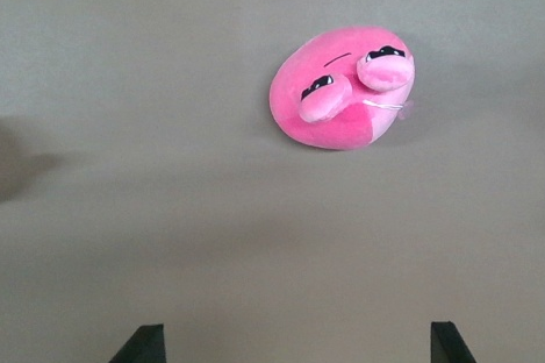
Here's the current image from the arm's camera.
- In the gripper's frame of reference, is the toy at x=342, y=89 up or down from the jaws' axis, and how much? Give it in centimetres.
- Move the gripper 10.3 centimetres up.
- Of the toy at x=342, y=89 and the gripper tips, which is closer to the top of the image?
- The toy at x=342, y=89 is closer to the top edge than the gripper tips.
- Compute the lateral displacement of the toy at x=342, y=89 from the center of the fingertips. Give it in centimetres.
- 2.8 centimetres to the right or so.
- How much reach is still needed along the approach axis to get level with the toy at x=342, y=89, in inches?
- That'd be 12.3 inches.
